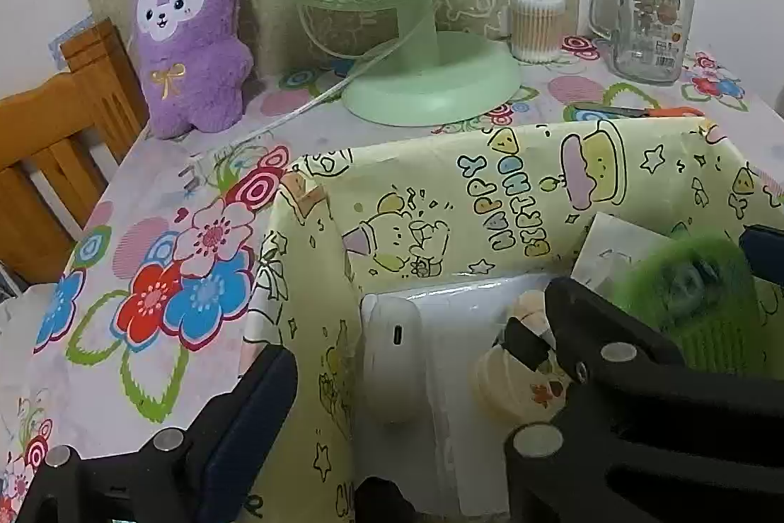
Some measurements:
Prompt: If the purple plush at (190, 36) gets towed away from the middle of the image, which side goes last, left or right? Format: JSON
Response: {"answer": "right"}

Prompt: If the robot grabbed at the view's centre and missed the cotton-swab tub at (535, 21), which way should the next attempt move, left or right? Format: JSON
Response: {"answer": "right"}

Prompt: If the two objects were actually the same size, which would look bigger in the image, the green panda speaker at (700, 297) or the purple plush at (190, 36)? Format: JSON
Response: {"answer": "the green panda speaker"}

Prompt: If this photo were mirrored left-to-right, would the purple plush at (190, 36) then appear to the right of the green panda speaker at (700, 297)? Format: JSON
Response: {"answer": "yes"}

